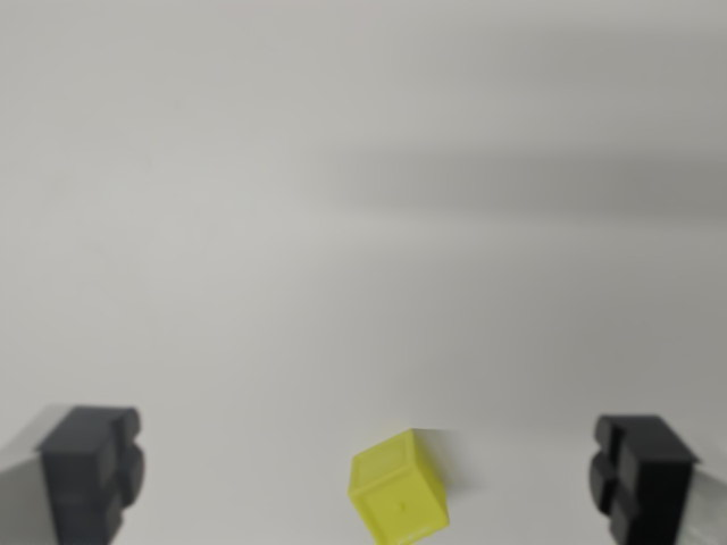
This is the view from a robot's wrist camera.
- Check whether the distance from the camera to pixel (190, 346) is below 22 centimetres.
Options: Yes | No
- No
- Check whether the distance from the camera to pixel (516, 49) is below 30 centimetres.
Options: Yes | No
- No
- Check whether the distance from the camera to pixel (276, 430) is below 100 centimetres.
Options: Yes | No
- Yes
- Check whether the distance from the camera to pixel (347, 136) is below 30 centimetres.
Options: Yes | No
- No
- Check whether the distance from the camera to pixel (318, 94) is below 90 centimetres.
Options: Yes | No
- Yes
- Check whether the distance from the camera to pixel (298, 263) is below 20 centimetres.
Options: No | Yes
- No
